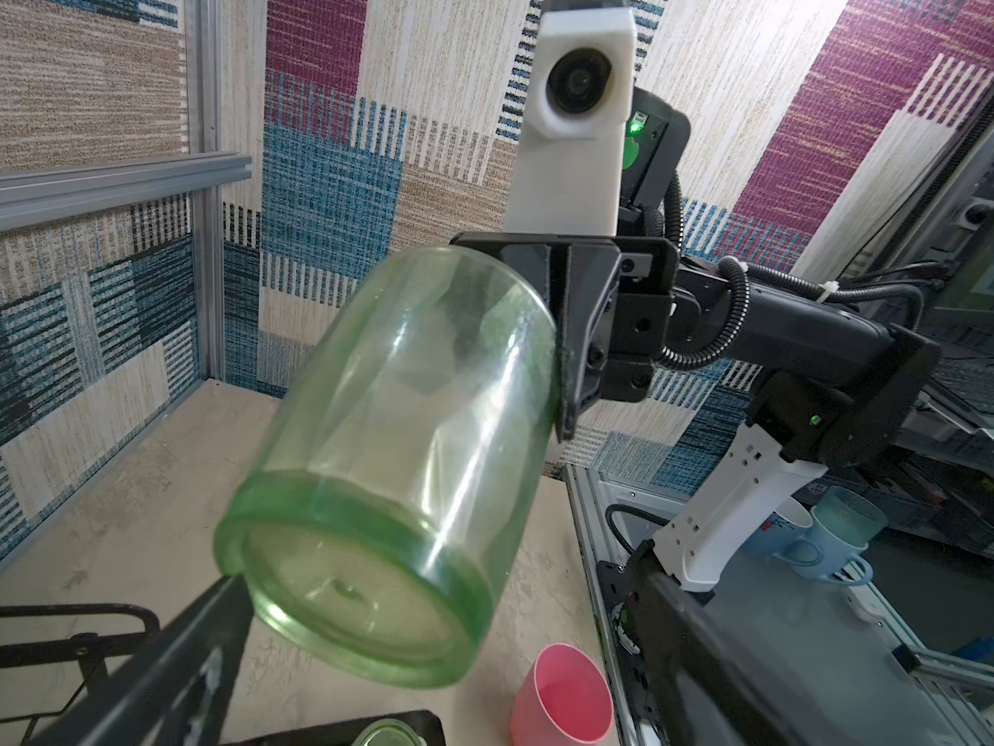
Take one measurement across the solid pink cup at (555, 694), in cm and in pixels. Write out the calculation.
Physical size ≈ 9.2 cm
Edge pixels: (517, 694), (610, 694)
Size in the image = 610 − 517 = 93 px
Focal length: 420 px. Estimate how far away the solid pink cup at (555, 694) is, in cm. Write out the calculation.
Depth = focal length × physical size ÷ size in the image = 420 × 9.2 ÷ 93 = 41.5 cm
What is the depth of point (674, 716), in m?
0.082
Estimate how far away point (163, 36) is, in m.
0.517
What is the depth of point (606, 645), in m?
0.552
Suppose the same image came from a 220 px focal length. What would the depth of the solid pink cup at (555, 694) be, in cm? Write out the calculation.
Depth = focal length × physical size ÷ size in the image = 220 × 9.2 ÷ 93 = 21.8 cm
